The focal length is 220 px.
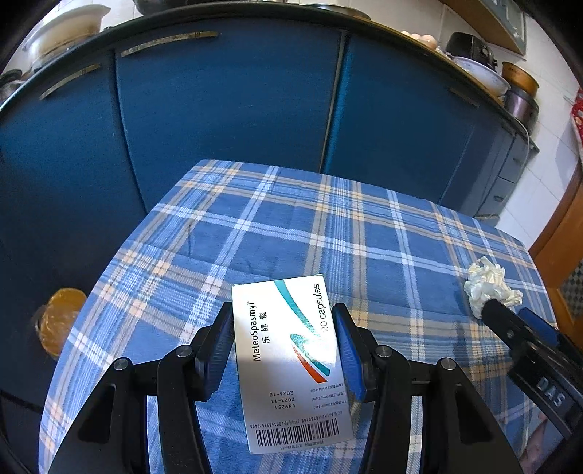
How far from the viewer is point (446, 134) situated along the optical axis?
423 millimetres

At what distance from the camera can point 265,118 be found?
1.117 ft

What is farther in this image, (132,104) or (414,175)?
(414,175)

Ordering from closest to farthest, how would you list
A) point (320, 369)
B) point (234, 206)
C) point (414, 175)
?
point (320, 369), point (234, 206), point (414, 175)

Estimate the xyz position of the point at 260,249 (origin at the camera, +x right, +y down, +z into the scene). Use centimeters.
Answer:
(-2.1, 0.0, 17.9)

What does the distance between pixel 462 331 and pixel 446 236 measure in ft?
0.40

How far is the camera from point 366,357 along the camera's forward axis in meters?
0.07

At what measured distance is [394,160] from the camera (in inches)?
18.27

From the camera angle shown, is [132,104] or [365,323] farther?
[132,104]

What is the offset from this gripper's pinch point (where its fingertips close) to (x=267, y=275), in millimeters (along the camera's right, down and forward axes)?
(-13, -16, 31)

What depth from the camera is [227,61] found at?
24.8 centimetres

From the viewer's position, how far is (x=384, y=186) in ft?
1.70

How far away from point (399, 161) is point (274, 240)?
1.481 ft

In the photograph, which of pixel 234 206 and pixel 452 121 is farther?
pixel 452 121

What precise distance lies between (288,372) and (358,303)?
7.8cm

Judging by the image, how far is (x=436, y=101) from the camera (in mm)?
349

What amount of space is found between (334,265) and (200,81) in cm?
33.7

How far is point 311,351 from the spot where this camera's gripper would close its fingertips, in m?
0.04

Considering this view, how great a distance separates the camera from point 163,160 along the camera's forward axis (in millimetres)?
342

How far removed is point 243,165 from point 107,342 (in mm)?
249

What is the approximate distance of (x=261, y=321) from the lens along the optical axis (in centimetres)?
10.5

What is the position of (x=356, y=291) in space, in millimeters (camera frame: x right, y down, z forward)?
(52, 31, 159)

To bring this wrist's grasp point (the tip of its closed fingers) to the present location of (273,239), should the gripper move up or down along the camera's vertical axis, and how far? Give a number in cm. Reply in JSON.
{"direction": "up", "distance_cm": 4.3}

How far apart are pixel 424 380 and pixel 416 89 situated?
0.52m

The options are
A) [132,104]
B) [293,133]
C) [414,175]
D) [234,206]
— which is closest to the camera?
[234,206]

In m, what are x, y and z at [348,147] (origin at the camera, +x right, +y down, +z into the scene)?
(0.128, -0.209, 0.419)

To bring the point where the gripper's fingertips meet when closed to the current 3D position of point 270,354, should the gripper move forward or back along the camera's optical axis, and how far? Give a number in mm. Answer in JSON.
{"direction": "back", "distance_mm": 34}
